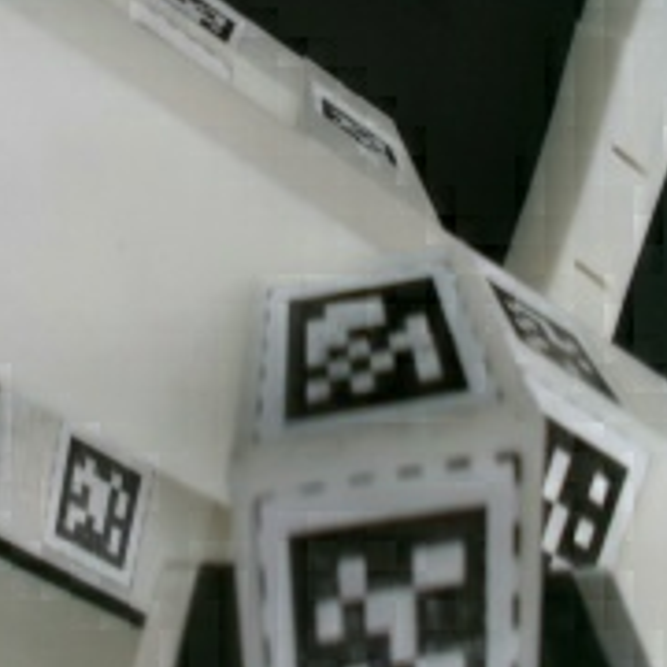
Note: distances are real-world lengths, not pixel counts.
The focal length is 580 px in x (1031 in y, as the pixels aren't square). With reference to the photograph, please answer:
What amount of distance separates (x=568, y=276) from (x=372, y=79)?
0.065 metres

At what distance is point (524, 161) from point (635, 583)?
10.6 cm

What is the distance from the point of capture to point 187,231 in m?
0.082

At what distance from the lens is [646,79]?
0.150m

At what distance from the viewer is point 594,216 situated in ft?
0.513

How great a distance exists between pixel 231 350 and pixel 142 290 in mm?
13

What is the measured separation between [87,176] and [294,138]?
3.1cm

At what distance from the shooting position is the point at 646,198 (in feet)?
0.510

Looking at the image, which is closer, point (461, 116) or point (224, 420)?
point (224, 420)

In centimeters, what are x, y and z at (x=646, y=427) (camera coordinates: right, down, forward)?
(4.8, 0.8, 9.0)

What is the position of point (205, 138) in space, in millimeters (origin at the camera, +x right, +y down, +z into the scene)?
(-18, -15, 80)

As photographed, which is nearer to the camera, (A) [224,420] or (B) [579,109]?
(A) [224,420]

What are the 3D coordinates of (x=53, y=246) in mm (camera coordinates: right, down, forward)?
(-39, -7, 82)

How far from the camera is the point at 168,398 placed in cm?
8.7

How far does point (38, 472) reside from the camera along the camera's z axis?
16.3 centimetres

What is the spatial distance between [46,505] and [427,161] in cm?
12.4

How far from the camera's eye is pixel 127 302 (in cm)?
8.4

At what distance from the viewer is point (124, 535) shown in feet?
0.553

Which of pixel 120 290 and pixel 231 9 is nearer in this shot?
pixel 120 290

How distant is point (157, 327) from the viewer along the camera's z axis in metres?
0.085
